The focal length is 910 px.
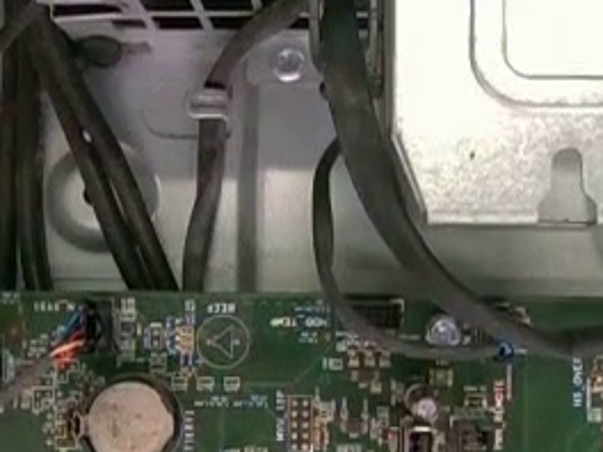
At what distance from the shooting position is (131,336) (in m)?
0.209

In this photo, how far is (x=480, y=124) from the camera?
0.127 meters

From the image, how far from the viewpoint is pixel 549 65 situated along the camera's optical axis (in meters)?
0.128

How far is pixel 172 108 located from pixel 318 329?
69mm

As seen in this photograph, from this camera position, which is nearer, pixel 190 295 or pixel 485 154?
pixel 485 154

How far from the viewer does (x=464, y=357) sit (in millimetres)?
205

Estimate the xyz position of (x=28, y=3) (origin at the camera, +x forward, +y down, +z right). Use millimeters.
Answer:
(200, -48, -59)

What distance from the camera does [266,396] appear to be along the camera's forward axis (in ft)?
0.678

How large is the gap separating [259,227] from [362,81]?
0.089 metres

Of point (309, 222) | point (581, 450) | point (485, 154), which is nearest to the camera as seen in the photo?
point (485, 154)

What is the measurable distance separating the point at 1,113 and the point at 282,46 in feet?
0.237

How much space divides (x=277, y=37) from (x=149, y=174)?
4.6 centimetres

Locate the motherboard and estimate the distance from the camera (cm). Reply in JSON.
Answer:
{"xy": [336, 421], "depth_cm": 20.6}

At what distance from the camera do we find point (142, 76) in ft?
0.762

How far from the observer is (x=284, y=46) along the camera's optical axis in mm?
223

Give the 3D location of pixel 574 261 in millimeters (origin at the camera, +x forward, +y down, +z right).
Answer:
(219, 9, 66)

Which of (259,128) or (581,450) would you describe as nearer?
(581,450)

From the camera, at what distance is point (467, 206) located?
0.416 ft
